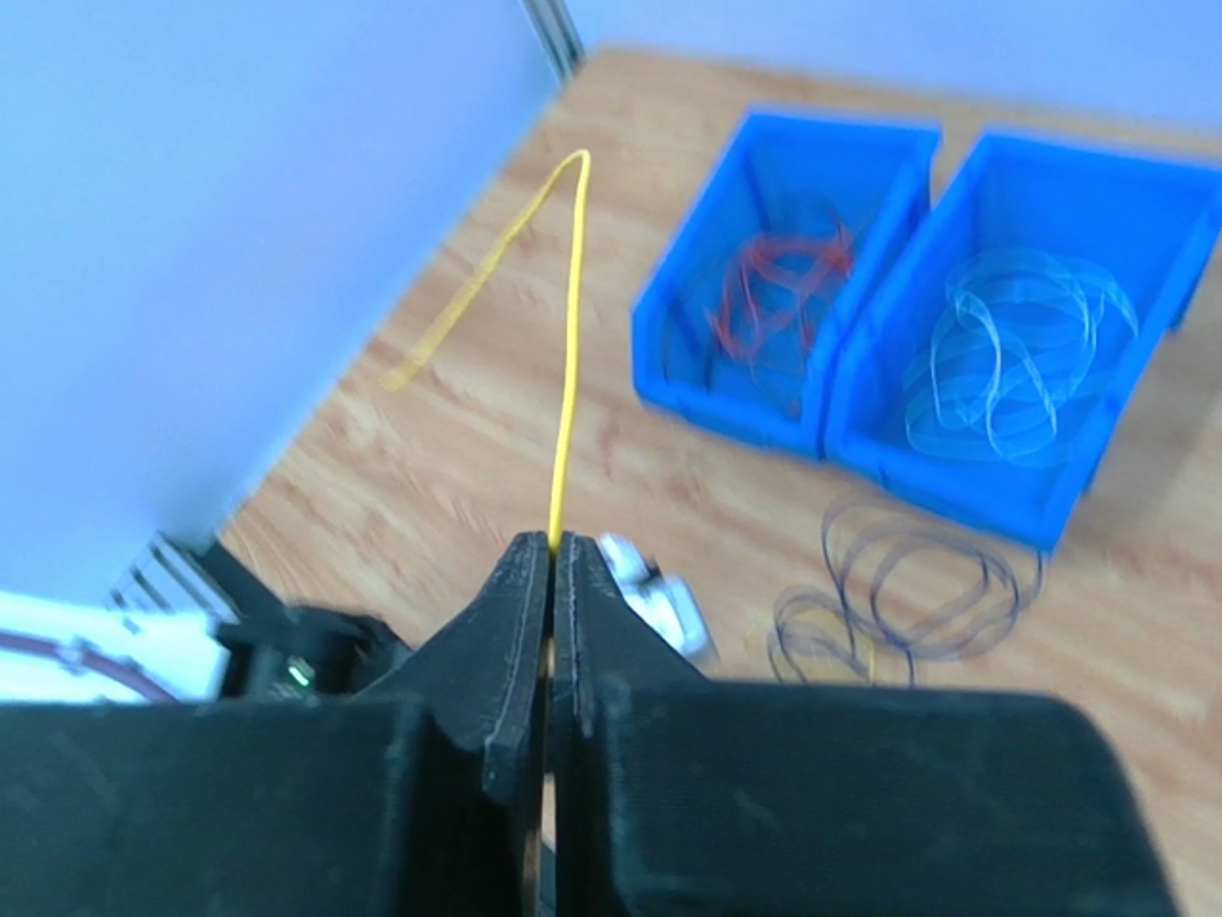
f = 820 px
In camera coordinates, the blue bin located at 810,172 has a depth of 664 millimeters.
